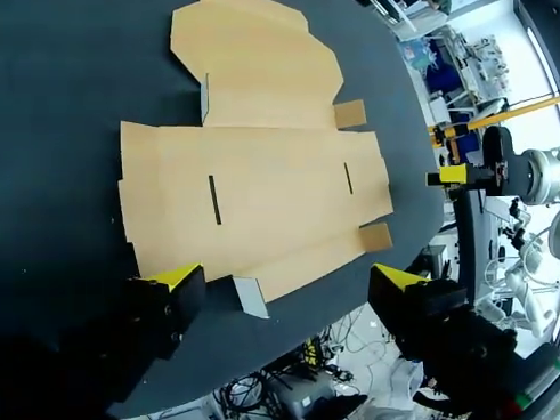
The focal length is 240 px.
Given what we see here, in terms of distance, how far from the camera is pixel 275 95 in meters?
0.258

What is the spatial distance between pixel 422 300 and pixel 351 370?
6.074 ft

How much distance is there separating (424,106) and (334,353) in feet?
11.148

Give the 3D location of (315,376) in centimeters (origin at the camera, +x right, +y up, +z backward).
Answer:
(14.9, -76.2, -89.8)

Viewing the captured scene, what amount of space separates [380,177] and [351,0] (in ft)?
1.704

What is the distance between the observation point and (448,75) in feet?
9.404

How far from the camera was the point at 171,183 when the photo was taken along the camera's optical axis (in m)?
0.186

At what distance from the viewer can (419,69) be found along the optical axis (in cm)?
288.8

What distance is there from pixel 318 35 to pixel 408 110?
325 mm

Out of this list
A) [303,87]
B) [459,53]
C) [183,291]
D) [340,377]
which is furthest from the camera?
[459,53]

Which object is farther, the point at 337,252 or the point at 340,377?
the point at 340,377

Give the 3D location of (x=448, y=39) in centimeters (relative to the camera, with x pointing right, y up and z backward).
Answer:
(297.0, 287.5, -261.9)

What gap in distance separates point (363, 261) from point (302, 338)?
0.140m

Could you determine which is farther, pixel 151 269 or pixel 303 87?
pixel 303 87

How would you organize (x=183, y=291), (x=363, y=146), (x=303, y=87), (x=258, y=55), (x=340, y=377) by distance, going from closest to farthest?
(x=183, y=291), (x=258, y=55), (x=303, y=87), (x=363, y=146), (x=340, y=377)

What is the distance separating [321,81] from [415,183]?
317 millimetres

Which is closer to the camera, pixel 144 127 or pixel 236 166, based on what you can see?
pixel 144 127

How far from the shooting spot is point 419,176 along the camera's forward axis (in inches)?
19.17

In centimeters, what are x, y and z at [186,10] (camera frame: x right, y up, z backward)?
(-11.0, 21.9, -18.7)

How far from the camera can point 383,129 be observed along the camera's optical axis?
0.406 m

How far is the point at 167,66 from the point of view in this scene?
18.5cm

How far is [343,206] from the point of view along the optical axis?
0.309 m

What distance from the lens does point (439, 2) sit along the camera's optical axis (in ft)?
5.409
